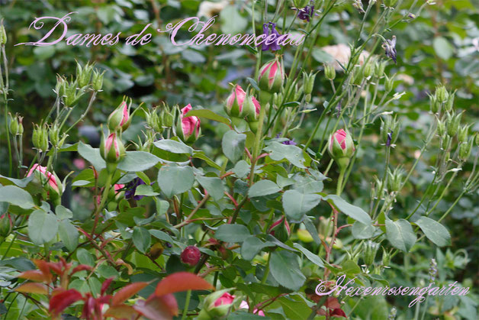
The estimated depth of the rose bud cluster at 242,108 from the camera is 66.9 centimetres.
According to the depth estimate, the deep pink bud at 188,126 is 69.8 centimetres from the camera.
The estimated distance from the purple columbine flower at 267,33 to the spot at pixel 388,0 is 13.2 centimetres.
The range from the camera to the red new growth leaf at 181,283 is 50.5 centimetres.
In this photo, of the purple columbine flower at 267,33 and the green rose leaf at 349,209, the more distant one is the purple columbine flower.
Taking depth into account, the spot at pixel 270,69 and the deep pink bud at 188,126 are 9.5 centimetres apart.
